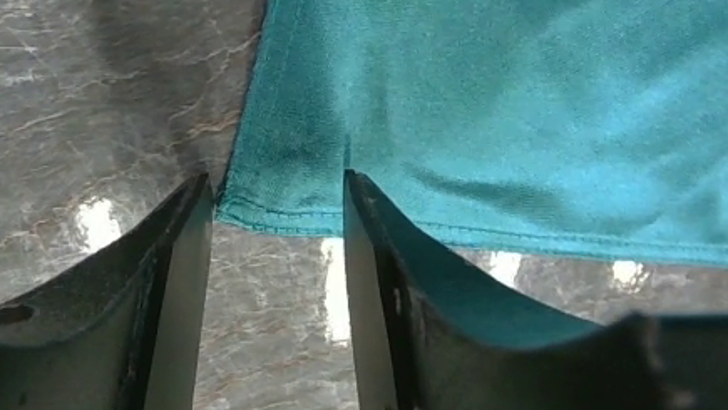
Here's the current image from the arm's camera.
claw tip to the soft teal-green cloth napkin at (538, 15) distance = 69 millimeters
